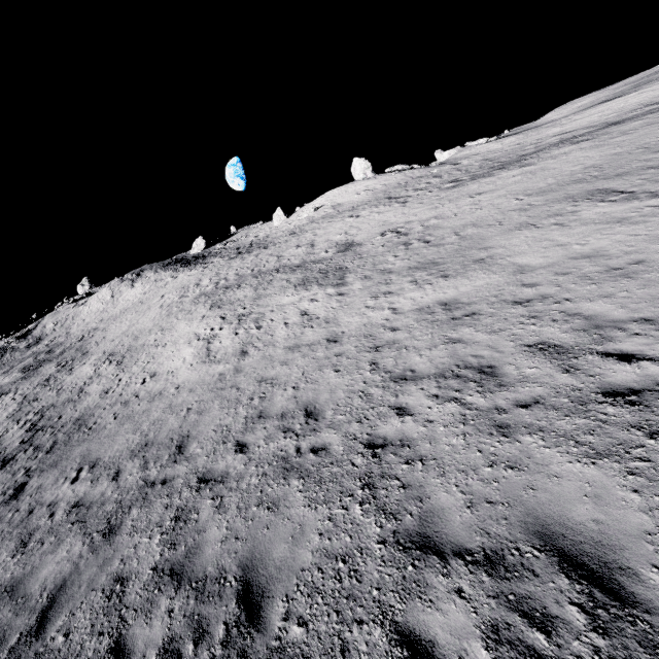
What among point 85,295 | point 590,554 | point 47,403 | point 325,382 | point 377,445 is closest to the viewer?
point 590,554

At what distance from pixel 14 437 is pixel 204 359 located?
31.9 feet

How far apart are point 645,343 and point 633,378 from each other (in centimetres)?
105

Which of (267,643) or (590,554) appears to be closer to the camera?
(590,554)

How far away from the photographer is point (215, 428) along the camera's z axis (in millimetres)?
9555

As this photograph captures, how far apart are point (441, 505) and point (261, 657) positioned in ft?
9.42

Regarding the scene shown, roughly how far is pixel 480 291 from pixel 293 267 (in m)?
16.1

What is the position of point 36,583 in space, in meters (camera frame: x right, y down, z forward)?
(-5.78, 5.01, 6.50)

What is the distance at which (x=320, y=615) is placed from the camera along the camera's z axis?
13.2 ft

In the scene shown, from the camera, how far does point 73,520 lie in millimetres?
8086

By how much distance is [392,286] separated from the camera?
13891 mm

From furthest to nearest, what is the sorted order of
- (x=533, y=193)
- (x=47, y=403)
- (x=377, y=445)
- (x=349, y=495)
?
(x=47, y=403), (x=533, y=193), (x=377, y=445), (x=349, y=495)

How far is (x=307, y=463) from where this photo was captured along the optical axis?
6.70 m

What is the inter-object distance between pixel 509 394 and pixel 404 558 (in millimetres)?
3568

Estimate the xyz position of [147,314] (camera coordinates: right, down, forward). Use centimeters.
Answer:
(-1706, -140, 3094)

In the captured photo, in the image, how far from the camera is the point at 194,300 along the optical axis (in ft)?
93.9

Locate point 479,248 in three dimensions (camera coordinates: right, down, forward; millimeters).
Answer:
(6131, -3308, 13484)

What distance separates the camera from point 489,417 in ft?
19.4

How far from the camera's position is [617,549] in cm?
347

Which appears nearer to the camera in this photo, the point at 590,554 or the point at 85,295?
the point at 590,554

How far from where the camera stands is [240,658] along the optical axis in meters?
3.92

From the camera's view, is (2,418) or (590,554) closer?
(590,554)

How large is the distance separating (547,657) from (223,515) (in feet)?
17.0
